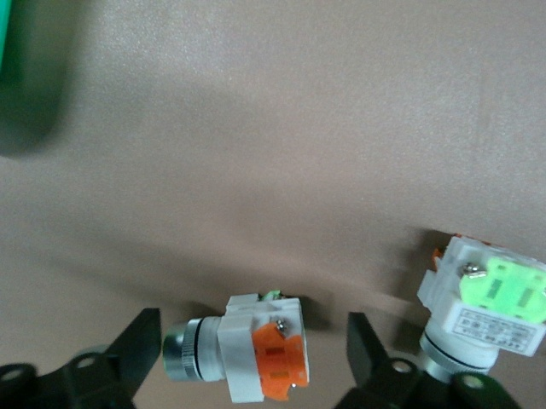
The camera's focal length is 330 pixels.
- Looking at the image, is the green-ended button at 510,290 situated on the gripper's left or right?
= right
